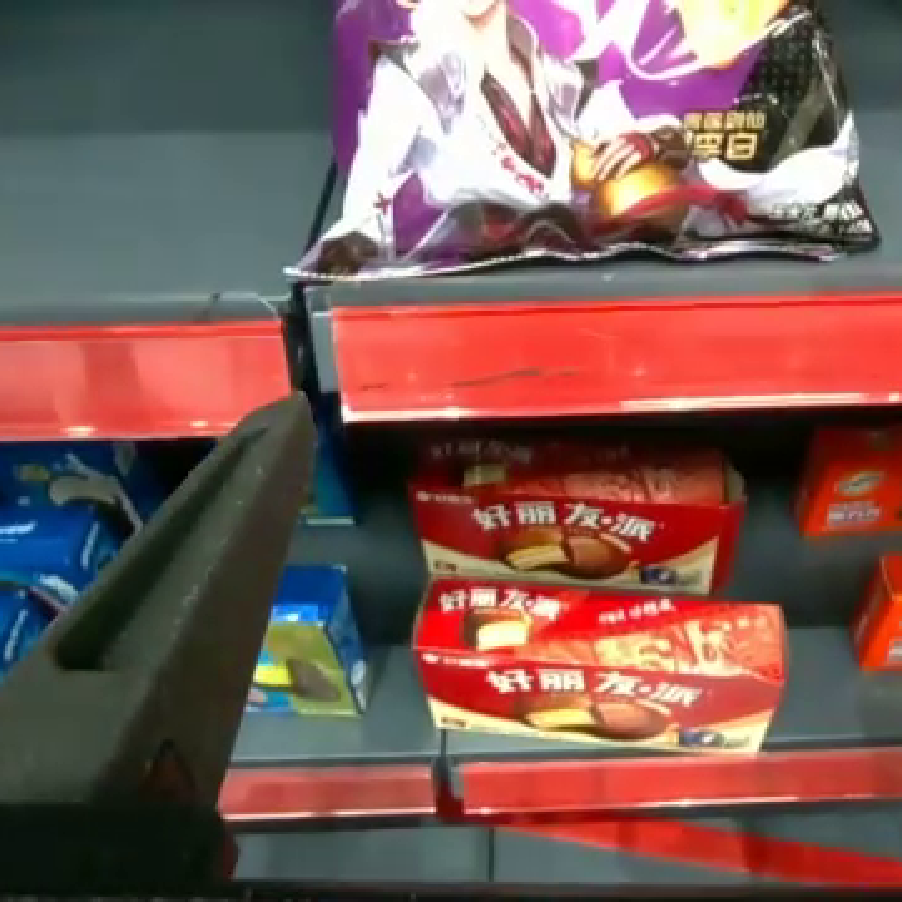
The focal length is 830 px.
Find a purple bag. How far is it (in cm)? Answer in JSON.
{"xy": [592, 126], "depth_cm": 25.5}
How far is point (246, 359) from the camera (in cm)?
29.4
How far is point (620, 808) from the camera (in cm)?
66.8
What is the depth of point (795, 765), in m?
0.664
